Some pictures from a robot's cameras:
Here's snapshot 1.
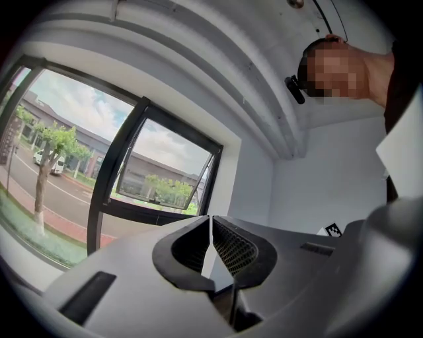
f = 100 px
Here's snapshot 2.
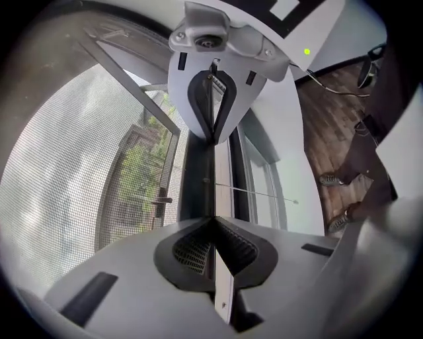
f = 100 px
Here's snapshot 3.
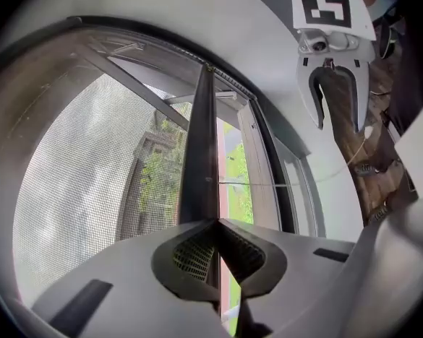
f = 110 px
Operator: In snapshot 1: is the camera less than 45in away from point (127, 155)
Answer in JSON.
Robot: {"answer": true}
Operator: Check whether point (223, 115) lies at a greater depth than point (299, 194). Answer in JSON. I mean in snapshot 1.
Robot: {"answer": false}
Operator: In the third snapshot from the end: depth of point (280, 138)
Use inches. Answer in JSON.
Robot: {"answer_in": 40.9}
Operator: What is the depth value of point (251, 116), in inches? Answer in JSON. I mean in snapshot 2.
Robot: {"answer_in": 19.4}
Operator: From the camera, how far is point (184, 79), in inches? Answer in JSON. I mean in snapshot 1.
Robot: {"answer_in": 22.9}
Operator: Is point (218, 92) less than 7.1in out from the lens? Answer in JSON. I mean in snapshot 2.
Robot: {"answer": false}
